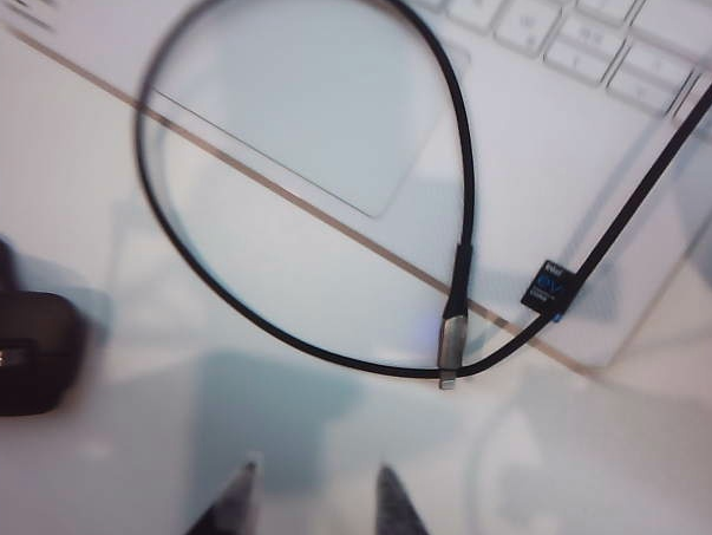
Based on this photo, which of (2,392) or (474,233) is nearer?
(474,233)

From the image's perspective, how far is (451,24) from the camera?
0.191m

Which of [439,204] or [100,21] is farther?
[100,21]

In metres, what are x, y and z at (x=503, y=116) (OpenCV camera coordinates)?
(0.052, -0.053, 0.187)

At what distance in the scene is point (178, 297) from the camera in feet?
0.762

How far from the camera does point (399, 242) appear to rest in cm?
19.9

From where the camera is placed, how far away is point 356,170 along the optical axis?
0.203m

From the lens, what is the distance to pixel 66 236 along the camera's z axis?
24.7cm

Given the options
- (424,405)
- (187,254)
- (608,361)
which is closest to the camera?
(608,361)

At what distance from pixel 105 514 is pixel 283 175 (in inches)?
6.89

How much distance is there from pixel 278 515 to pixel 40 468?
0.399ft

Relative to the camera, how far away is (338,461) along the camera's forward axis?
21.5 centimetres

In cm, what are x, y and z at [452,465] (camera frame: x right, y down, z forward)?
(3.6, 7.4, 20.2)

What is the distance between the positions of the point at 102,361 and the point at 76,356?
0.51 inches

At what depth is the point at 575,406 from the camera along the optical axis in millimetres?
189

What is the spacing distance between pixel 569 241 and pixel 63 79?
0.748 feet

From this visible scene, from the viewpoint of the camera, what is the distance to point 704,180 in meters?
0.170

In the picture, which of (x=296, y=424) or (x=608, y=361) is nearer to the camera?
(x=608, y=361)

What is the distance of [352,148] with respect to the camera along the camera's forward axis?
203mm

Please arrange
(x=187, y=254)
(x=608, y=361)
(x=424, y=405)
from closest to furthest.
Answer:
(x=608, y=361)
(x=424, y=405)
(x=187, y=254)

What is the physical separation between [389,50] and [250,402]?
150 millimetres

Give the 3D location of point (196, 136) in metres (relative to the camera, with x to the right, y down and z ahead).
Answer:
(-0.066, -0.054, 0.222)
